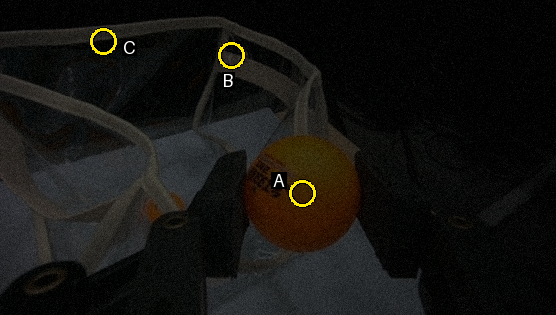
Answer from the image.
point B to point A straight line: 286 millimeters
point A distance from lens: 85 millimeters
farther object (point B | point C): point B
